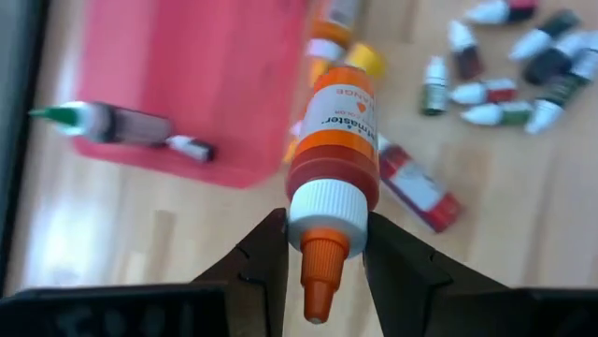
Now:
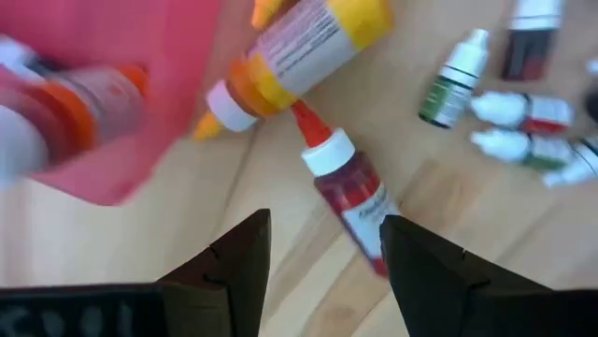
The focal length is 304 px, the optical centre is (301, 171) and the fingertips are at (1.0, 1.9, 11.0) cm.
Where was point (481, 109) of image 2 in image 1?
[458, 98]
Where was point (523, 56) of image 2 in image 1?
[467, 62]
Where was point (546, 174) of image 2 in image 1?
[525, 125]
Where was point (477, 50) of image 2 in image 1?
[439, 66]
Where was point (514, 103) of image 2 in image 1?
[476, 87]
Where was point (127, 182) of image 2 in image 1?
[252, 176]
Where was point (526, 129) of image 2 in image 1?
[492, 100]
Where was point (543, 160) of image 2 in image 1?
[516, 116]
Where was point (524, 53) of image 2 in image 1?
[467, 60]
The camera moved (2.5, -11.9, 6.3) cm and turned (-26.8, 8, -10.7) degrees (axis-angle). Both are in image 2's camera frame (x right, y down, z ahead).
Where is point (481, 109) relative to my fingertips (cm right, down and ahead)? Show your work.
In image 1: (458, 98)
Lens distortion: small
Corrected for the turn = (458, 98) rotated by (26.8, -8, 10.7) degrees = (463, -37)
Shift in y = -37 - 109 = -146 px
Pixels from centre = -37 - 171 = -208 px
Depth = (focal length * move down - pixels from centre * move ahead) / shift = (304 * (-11.9) - (-208) * 6.3) / (-146) = (-3617.6 - (-1310.4)) / (-146) = -2307.2 / (-146) = 15.8 cm
Right of the camera ~ 9.5 cm
Down from the camera ~ -3.3 cm
Offset = (right, down, depth) - fingertips = (9.5, -3.3, 15.8) - (1.0, 1.9, 11.0) = (8.5, -5.2, 4.8) cm
Is that point where the fingertips would close? no
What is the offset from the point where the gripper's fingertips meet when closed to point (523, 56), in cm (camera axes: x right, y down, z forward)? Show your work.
In image 1: (467, 62)
Lens distortion: small
Corrected for the turn = (467, 62) rotated by (26.8, -8, 10.7) degrees = (491, -85)
Shift in y = -85 - 56 = -141 px
Pixels from centre = -85 - 171 = -256 px
Depth = (focal length * move down - pixels from centre * move ahead) / shift = (304 * (-11.9) - (-256) * 6.3) / (-141) = (-3617.6 - (-1612.8)) / (-141) = -2004.8 / (-141) = 14.2 cm
Right of the camera ~ 10.5 cm
Down from the camera ~ -5.5 cm
Offset = (right, down, depth) - fingertips = (10.5, -5.5, 14.2) - (1.0, 1.9, 11.0) = (9.5, -7.4, 3.2) cm
Is that point where the fingertips would close? no
